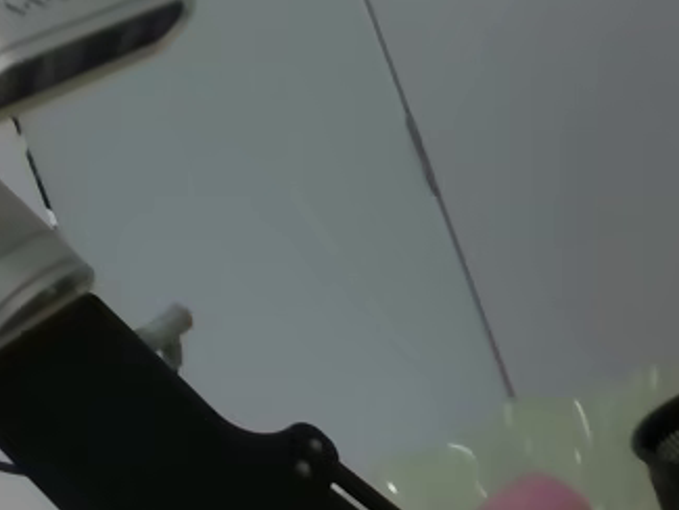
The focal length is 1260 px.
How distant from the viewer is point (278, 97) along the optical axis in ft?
2.496

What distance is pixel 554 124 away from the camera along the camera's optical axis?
0.630 m

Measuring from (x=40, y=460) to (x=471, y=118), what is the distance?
1.205 feet

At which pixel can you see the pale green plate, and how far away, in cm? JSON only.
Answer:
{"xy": [602, 402], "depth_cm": 62.1}

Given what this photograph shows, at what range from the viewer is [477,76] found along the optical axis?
65.2 centimetres

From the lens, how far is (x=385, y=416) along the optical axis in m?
0.796

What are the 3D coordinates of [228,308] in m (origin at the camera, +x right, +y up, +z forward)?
(-0.076, -0.037, 0.871)

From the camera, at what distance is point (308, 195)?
77.4 cm

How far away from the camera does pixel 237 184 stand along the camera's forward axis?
81.9cm

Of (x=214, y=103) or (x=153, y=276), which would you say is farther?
(x=153, y=276)

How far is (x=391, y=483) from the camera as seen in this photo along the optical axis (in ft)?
2.017

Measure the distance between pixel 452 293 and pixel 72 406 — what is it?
38.8cm

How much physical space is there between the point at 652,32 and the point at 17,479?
598mm

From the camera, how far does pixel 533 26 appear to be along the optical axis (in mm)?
617

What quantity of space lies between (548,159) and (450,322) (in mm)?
131

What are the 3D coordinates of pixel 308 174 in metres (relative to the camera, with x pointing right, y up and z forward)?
(-0.019, 0.049, 0.767)

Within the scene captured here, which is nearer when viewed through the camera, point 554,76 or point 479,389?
point 554,76

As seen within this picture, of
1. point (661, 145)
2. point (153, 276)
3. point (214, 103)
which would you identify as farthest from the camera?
point (153, 276)
